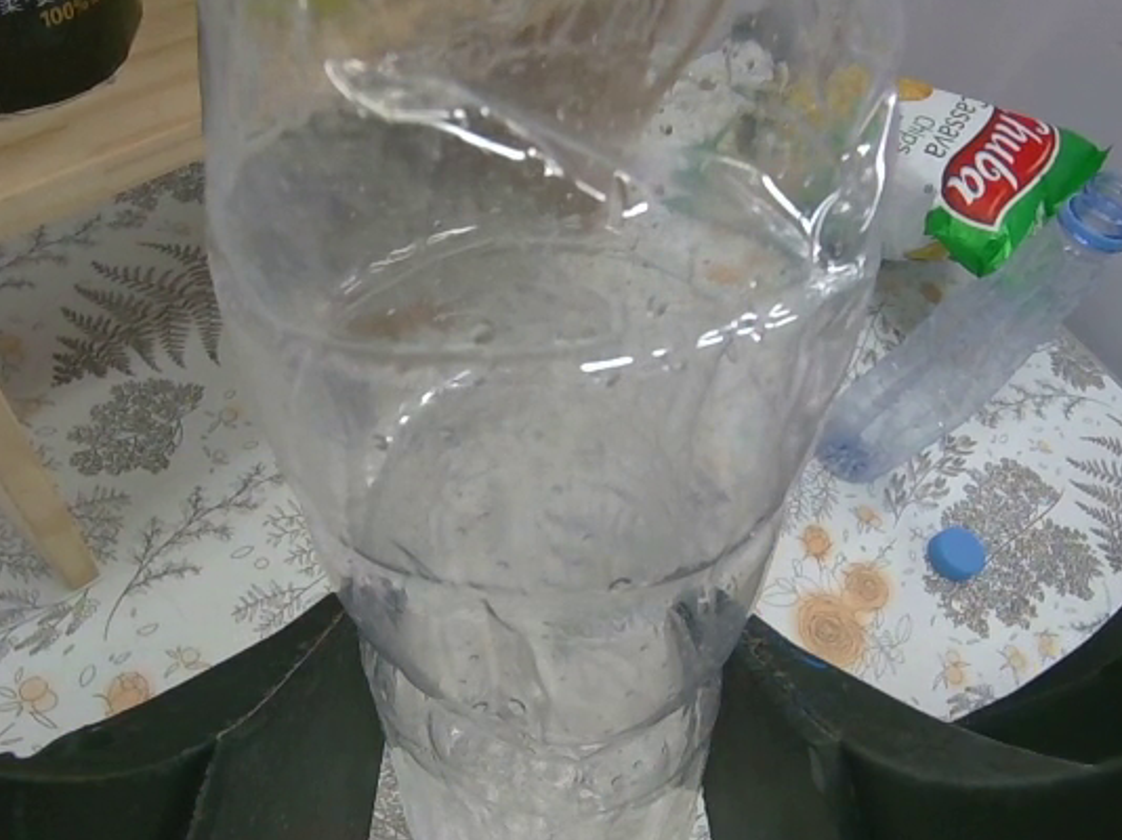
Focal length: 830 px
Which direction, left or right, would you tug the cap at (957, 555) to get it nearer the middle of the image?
Left.
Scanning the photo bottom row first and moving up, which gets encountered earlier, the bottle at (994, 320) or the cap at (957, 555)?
The cap.
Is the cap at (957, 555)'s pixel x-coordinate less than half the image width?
No.
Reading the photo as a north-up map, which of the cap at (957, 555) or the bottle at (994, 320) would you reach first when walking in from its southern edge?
The cap.
